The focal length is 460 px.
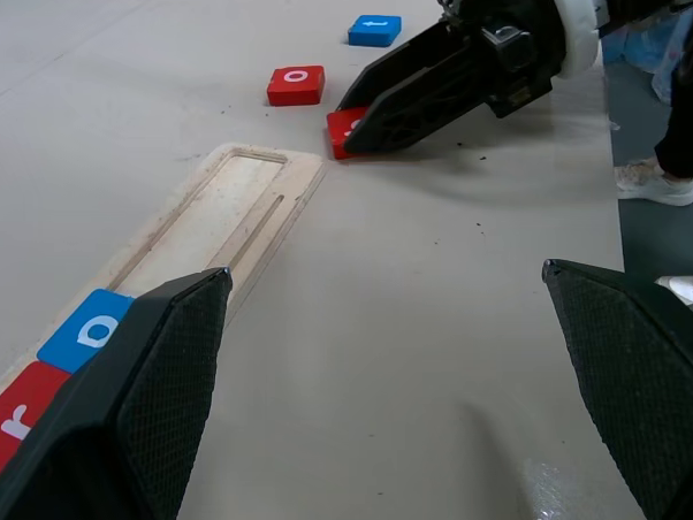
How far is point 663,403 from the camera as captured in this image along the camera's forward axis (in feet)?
0.216

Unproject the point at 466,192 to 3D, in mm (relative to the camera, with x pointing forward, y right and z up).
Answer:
(199, 53, 30)

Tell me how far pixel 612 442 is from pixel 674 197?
1.167m

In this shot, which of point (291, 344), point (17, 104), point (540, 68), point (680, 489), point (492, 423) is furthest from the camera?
point (17, 104)

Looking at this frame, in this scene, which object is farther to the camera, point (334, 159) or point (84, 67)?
point (84, 67)

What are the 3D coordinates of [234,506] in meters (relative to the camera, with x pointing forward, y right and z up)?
(0.121, -0.030, -0.066)

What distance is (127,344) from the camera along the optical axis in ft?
0.220

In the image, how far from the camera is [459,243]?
0.590ft

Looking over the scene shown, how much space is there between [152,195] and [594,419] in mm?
206

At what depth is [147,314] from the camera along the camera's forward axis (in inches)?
2.90

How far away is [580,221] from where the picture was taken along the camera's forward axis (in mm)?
183

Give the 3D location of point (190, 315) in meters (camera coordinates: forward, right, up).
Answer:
(0.081, -0.028, -0.010)

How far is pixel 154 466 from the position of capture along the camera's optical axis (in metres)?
0.065

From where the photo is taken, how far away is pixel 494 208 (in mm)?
191

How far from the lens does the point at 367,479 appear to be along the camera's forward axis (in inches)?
4.86

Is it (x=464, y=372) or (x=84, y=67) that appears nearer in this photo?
(x=464, y=372)

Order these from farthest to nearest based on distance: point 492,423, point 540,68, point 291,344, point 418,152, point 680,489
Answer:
point 418,152
point 540,68
point 291,344
point 492,423
point 680,489

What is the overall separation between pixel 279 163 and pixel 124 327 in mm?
165

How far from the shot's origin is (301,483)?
0.124 metres

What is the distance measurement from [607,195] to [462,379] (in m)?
0.113

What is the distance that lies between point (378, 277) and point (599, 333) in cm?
9.6

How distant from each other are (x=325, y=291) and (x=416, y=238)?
0.044 metres

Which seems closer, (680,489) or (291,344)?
(680,489)
